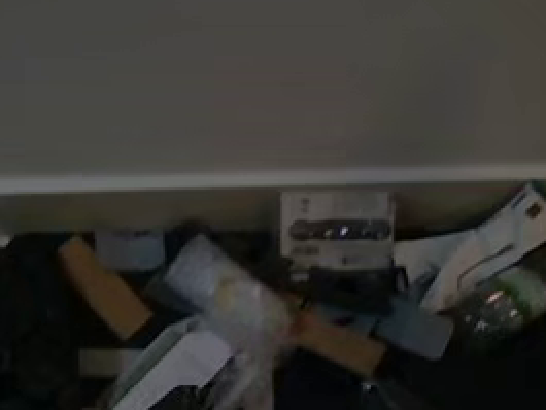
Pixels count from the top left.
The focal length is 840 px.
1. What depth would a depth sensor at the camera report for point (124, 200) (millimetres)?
842mm
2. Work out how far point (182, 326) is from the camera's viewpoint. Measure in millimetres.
818mm
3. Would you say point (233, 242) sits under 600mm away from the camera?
nope
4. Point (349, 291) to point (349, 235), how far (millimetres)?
58mm
